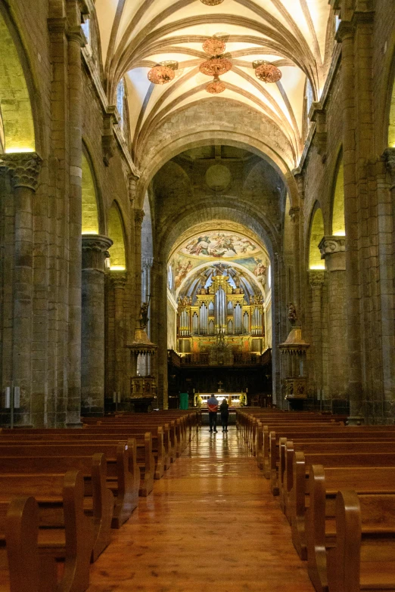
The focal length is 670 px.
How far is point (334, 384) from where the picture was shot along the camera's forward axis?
1970cm

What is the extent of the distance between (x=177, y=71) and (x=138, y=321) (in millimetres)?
9629

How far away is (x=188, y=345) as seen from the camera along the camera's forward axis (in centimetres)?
5194

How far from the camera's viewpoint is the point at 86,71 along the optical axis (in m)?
17.5

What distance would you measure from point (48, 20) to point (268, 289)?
121 ft

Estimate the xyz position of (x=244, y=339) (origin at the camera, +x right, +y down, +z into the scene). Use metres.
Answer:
(3.68, 3.36, 51.88)

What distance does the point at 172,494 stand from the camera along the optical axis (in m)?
7.89

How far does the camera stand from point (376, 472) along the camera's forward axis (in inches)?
177

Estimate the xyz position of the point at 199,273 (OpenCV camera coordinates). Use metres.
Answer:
(0.15, -1.82, 53.41)

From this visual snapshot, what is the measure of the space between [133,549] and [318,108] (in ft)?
56.6

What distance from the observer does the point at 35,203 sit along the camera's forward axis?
43.7 ft

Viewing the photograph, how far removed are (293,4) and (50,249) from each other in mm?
11602

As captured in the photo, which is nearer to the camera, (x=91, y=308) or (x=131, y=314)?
(x=91, y=308)

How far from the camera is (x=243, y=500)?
746 centimetres

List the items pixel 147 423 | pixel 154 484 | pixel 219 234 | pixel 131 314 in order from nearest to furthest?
pixel 154 484 → pixel 147 423 → pixel 131 314 → pixel 219 234

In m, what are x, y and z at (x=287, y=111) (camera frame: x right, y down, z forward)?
(3.57, -7.29, 26.31)

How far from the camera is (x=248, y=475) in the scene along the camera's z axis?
9.87 metres

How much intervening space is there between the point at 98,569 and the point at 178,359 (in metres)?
42.7

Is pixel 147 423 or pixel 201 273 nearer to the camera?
pixel 147 423

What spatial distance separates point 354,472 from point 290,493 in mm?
1498

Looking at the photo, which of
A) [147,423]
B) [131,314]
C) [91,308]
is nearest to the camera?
[147,423]

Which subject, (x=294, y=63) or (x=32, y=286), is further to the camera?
(x=294, y=63)

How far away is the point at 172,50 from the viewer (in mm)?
23594
